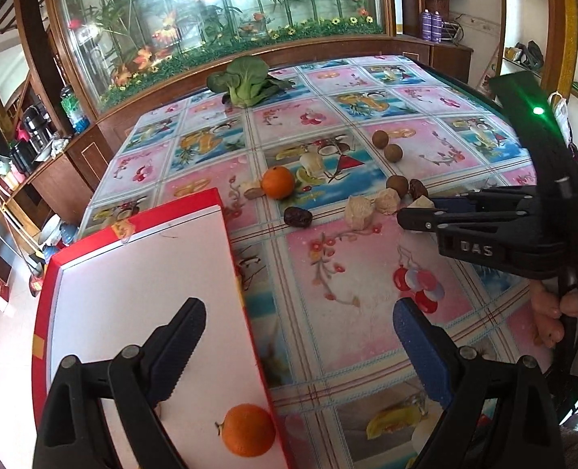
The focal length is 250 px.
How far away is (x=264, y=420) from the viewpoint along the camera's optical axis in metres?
0.11

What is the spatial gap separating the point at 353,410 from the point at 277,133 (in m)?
0.34

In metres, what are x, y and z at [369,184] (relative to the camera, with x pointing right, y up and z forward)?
(0.083, 0.052, 0.245)

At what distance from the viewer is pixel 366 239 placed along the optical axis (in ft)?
0.67

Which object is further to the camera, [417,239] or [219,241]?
[219,241]

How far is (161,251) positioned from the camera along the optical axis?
22.8 centimetres

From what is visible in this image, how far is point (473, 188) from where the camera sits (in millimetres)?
219

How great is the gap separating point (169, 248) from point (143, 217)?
4.8 cm

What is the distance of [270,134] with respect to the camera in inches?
13.43

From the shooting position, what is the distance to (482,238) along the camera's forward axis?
107mm

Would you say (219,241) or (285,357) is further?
(219,241)

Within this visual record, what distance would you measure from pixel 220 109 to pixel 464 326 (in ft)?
1.72

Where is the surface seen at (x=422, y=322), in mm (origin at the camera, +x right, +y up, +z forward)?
(50, -33, 80)

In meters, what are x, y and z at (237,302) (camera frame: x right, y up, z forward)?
(-0.040, -0.052, 0.184)

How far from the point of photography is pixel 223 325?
17.3 centimetres

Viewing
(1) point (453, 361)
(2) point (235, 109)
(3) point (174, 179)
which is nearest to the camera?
(1) point (453, 361)

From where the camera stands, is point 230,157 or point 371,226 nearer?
point 371,226

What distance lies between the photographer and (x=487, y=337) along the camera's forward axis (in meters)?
0.13

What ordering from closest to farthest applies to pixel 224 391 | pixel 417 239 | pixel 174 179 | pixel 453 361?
pixel 453 361 → pixel 224 391 → pixel 417 239 → pixel 174 179

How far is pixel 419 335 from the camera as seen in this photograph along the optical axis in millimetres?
76

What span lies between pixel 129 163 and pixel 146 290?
301 mm

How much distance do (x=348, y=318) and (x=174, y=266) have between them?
0.16m

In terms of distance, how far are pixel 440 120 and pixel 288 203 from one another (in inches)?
11.57
